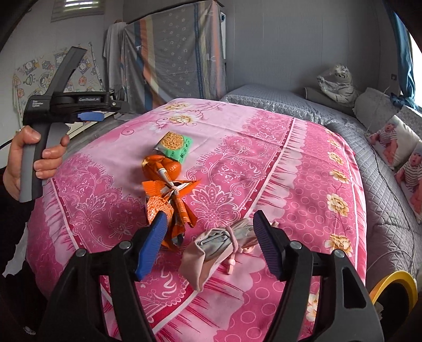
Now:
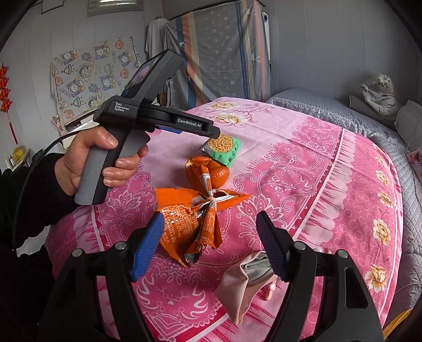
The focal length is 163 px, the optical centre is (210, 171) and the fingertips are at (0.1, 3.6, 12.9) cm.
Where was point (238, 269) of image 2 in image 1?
[194, 246]
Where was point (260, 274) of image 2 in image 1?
[215, 249]
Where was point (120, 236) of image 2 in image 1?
[91, 234]
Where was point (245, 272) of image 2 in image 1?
[202, 249]
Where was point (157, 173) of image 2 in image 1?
[117, 175]
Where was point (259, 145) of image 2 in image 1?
[209, 140]
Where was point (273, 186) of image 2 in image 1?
[223, 175]
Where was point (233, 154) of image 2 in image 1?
[184, 150]
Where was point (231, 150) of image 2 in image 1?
[183, 147]
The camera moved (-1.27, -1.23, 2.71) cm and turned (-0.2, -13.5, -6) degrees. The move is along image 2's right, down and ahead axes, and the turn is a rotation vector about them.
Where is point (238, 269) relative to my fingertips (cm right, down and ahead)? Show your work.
Same point in image 1: (194, 246)
Lens distortion: too large to triangulate
Depth by eye ≈ 11.9 cm
Right of the camera ≈ 2.3 cm
Down from the camera ≈ 8.4 cm
From the fingertips = (right, down, depth) - fingertips = (2.3, 8.4, 11.9) - (0.1, 3.6, 12.9) = (2.2, 4.8, -1.0) cm
Would the fingertips close on that exact spot? no
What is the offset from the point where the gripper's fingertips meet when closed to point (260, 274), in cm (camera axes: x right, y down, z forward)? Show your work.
Same point in image 1: (215, 249)
Lens distortion: too large to triangulate
Depth by eye ≈ 11.5 cm
Right of the camera ≈ 4.3 cm
Down from the camera ≈ 9.0 cm
From the fingertips = (right, down, depth) - fingertips = (4.3, 9.0, 11.5) - (0.1, 3.6, 12.9) = (4.2, 5.4, -1.4) cm
Would the fingertips close on that exact spot? no
